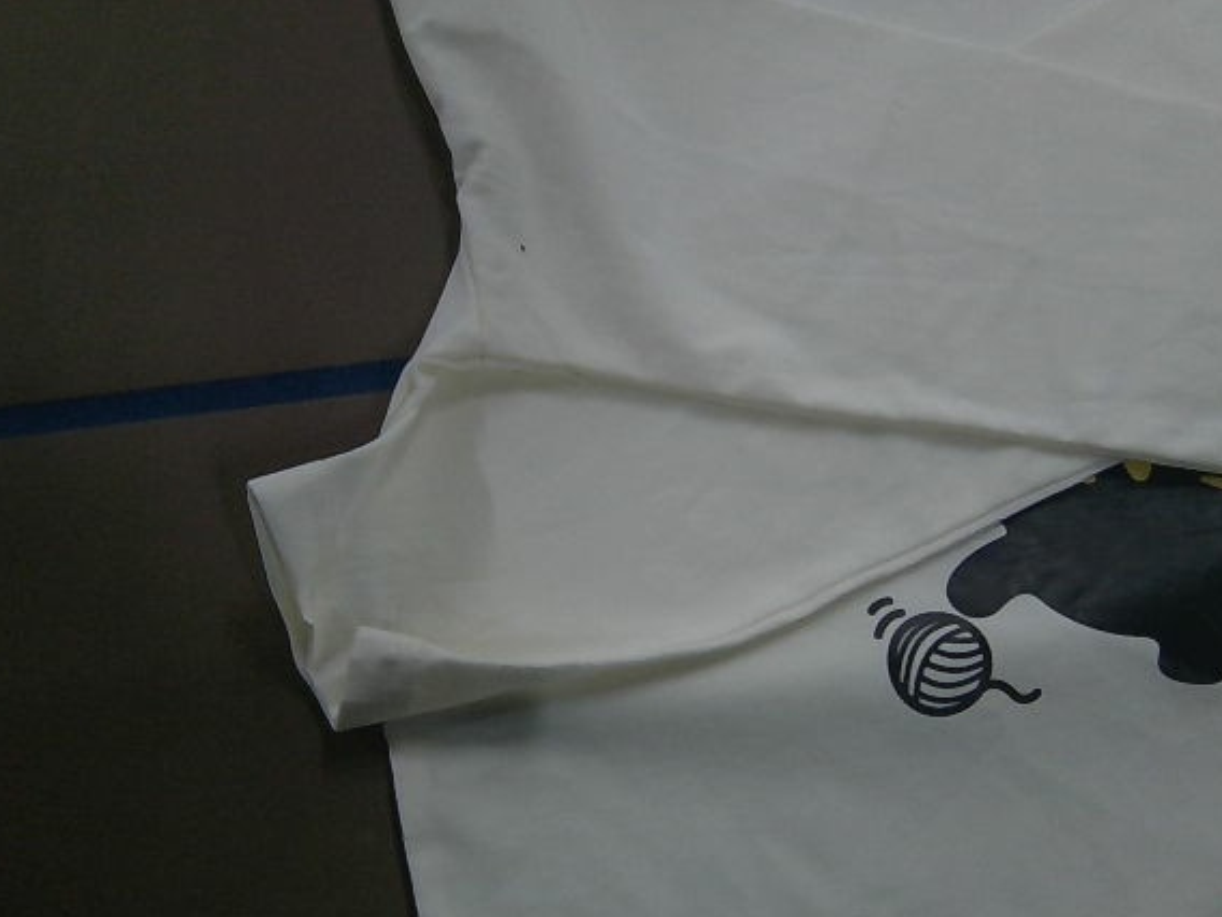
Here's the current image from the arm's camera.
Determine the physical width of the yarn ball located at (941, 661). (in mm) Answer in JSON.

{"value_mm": 30}

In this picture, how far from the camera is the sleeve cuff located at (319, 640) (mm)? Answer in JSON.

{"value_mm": 289}

